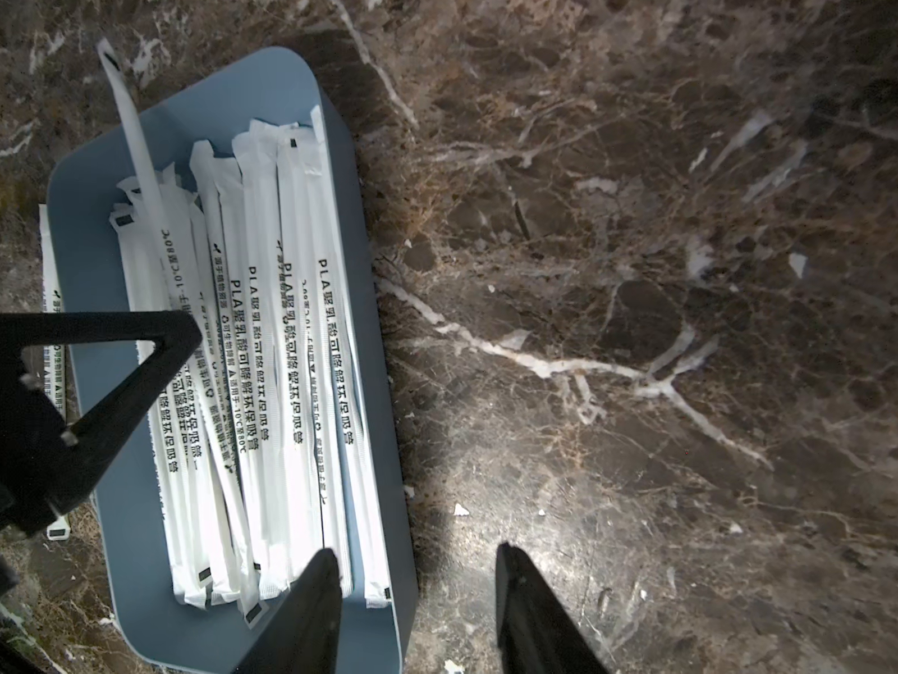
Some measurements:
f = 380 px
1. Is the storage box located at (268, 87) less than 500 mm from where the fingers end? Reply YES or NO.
YES
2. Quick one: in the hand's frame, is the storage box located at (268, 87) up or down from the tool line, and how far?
up by 110 mm
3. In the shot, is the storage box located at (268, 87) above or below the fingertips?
above
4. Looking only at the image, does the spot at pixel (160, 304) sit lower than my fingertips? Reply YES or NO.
NO
